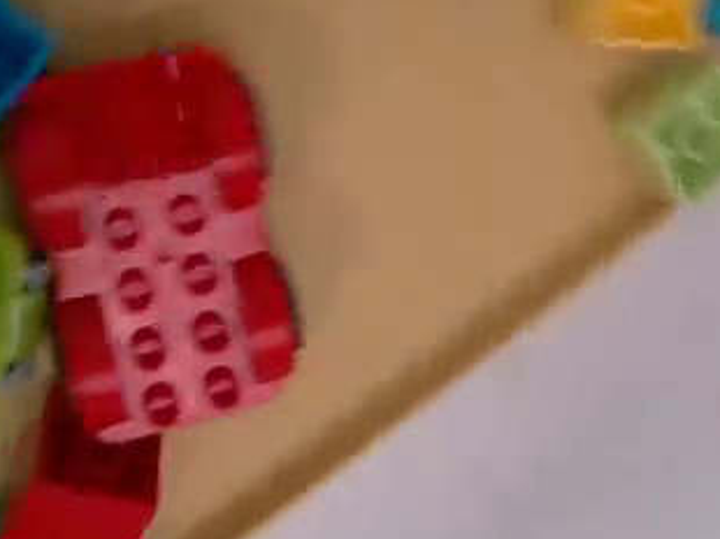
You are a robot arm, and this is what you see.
Estimate depth: the point at (101, 68). Report lengths in cm.
Answer:
22 cm.
Which is further off, the point at (621, 502) or the red car-shaped block seen at (163, 240)?
Answer:
The point at (621, 502).
How far is the point at (433, 293) from where the picture was taken in cm?
Answer:
28 cm.
Depth estimate for the point at (637, 333), please. Report lengths in cm.
Answer:
31 cm.
The point at (61, 449) is how far from the red car-shaped block seen at (163, 240) in cm?
Answer:
6 cm.
What depth would a depth sensor at the camera report for the point at (277, 279) in cm?
Answer:
23 cm.
How far back from the lens is the point at (398, 196) in cm?
Answer:
27 cm.
How far is the point at (398, 196) from the point at (637, 333) in cm?
Answer:
10 cm.
